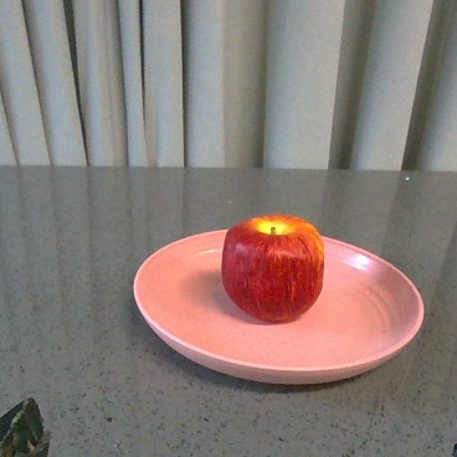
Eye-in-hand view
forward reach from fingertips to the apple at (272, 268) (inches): 7.9
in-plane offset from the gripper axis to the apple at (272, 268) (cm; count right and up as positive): 3.8, -6.7
